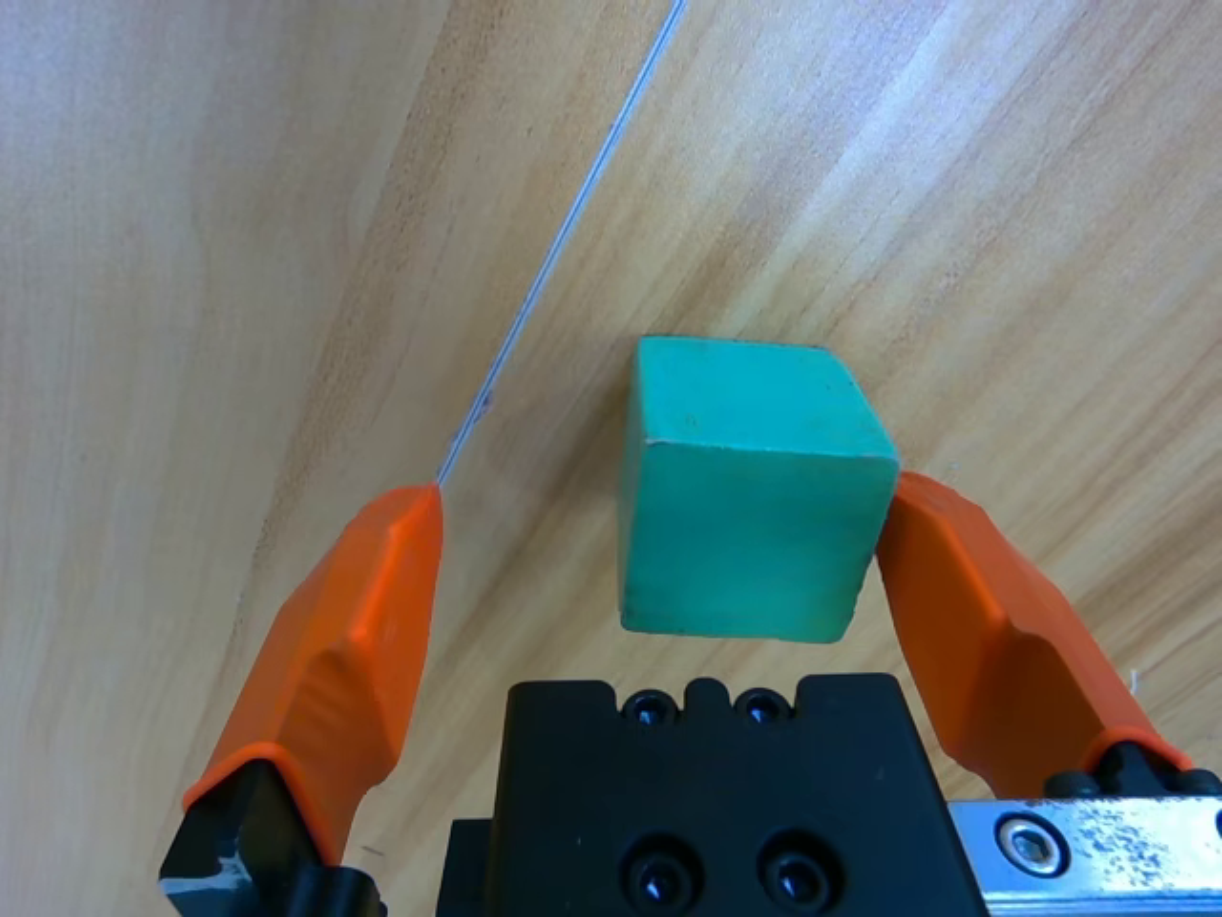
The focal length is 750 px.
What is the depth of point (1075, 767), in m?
0.085
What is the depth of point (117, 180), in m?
0.131
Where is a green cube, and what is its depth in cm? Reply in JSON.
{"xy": [760, 463], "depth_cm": 11.4}
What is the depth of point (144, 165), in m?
0.129
